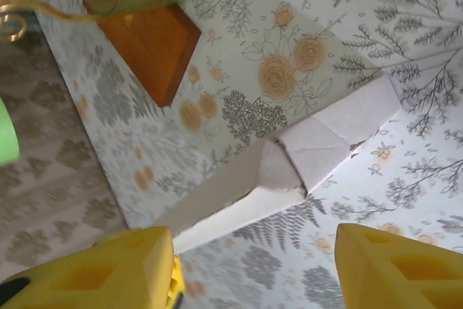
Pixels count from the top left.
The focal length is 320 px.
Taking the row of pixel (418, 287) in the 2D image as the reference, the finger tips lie above it.
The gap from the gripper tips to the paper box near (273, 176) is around 3.6 cm.
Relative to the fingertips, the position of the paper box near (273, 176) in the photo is higher.
